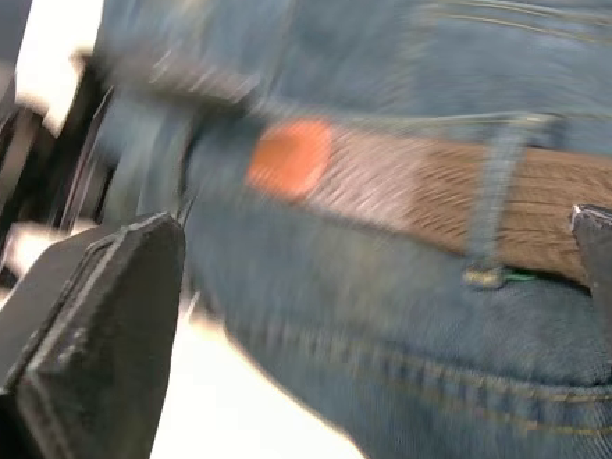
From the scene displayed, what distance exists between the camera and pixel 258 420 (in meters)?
0.254

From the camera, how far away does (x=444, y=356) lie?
17.0 centimetres

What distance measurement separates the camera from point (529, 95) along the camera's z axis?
6.45 inches

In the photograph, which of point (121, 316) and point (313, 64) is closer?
point (121, 316)

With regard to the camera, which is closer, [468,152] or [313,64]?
[468,152]

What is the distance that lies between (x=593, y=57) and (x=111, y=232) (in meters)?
0.140

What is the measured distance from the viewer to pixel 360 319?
0.659ft

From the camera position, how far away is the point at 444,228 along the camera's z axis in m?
0.171

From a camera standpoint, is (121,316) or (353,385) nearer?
(121,316)

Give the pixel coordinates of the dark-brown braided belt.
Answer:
(566, 207)

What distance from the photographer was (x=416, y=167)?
188 millimetres

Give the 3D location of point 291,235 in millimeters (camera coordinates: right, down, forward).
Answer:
(-6, 3, 232)

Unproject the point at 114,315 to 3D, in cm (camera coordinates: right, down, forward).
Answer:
(-2.4, 1.1, 7.0)

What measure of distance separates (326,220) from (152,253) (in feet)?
0.462

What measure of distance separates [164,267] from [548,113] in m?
0.124

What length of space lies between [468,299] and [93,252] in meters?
0.121

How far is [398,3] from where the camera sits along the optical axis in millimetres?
220

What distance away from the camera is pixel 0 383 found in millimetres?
59
